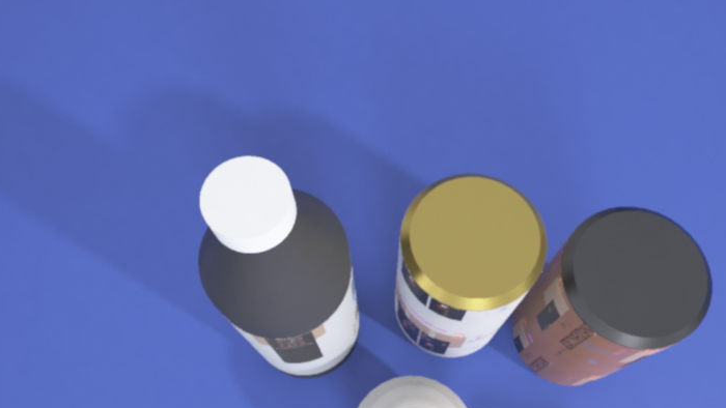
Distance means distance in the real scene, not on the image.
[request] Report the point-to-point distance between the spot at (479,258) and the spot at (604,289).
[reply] 2.2in.
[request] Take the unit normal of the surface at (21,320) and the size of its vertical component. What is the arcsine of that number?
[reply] 90 degrees.
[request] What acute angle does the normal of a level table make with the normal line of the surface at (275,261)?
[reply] 65 degrees.
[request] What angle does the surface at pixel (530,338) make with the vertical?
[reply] 0 degrees.
